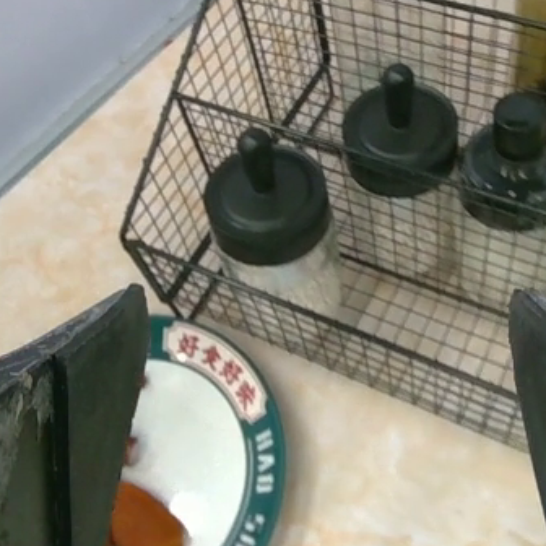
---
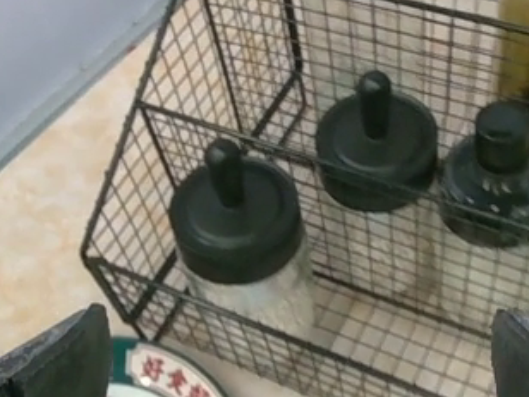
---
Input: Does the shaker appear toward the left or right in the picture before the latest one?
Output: Right
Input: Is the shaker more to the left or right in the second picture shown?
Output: Right
